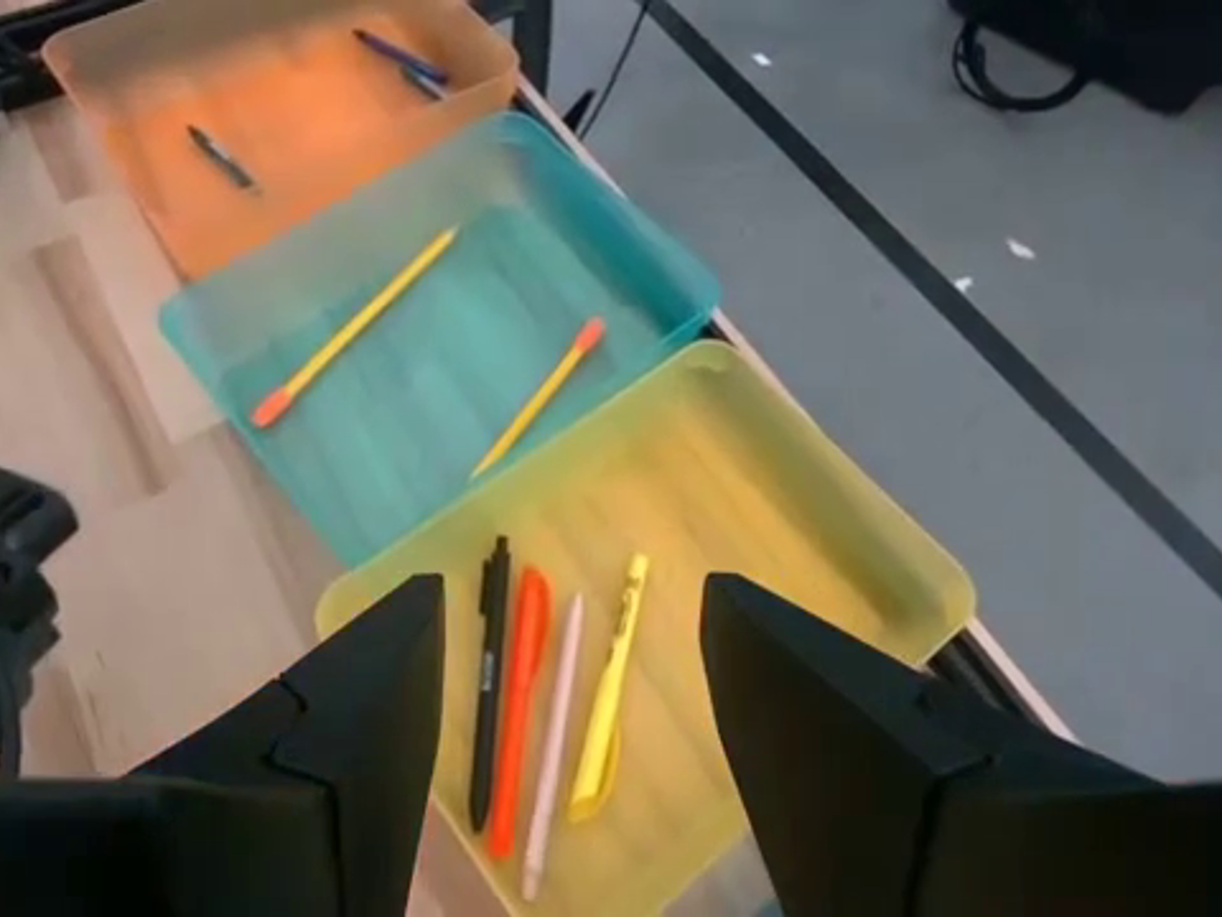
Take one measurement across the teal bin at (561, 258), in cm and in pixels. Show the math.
True span ≈ 27.2 cm
Edges: (248, 444), (618, 197)
Span in the image = sqrt((618 - 248)^2 + (444 - 197)^2) = 445 px
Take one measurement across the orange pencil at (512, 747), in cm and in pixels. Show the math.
True span ≈ 13.8 cm
Edges: (496, 857), (539, 572)
Span in the image = sqrt((539 - 496)^2 + (857 - 572)^2) = 288 px
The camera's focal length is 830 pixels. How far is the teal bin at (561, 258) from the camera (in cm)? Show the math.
Distance from the camera = focal length * true span / span in the image = 830 * 27.2 / 445 = 50.7 cm
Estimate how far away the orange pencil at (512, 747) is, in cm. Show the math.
Distance from the camera = focal length * true span / span in the image = 830 * 13.8 / 288 = 39.8 cm
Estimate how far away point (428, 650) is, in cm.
8.6
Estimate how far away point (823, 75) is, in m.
1.98
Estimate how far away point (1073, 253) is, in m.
1.73
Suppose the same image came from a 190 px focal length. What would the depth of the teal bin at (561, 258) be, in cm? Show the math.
Distance from the camera = focal length * true span / span in the image = 190 * 27.2 / 445 = 11.6 cm
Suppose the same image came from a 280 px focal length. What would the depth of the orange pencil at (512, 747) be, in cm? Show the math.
Distance from the camera = focal length * true span / span in the image = 280 * 13.8 / 288 = 13.4 cm
